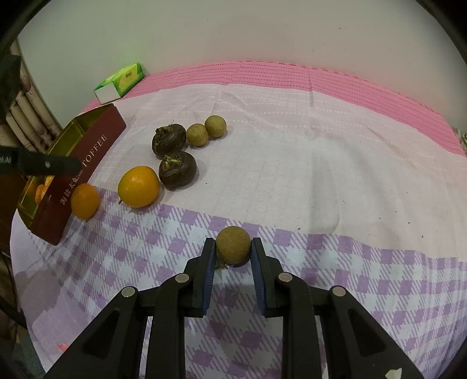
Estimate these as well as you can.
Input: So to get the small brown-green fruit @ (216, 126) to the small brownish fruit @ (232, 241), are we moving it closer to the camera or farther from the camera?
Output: Closer
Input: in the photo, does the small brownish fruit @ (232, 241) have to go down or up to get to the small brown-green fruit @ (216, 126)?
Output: Up
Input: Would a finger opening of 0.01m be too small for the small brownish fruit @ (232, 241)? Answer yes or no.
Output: Yes
